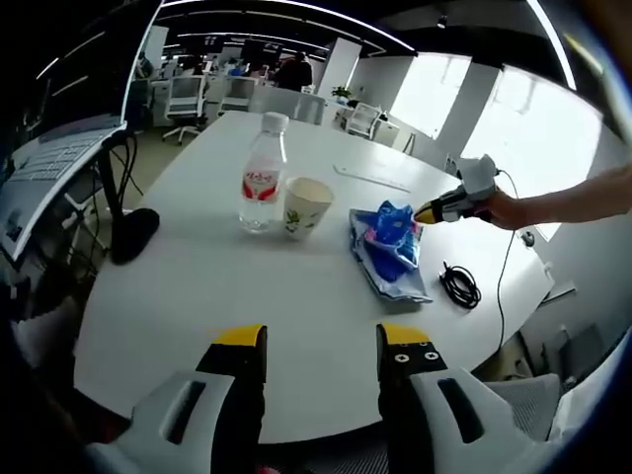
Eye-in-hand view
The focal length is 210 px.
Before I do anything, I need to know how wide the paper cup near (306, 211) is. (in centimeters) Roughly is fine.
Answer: 6 cm.
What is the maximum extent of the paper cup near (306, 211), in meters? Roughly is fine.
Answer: 0.09 m.
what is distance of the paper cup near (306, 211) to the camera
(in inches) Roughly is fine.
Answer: 11 in.
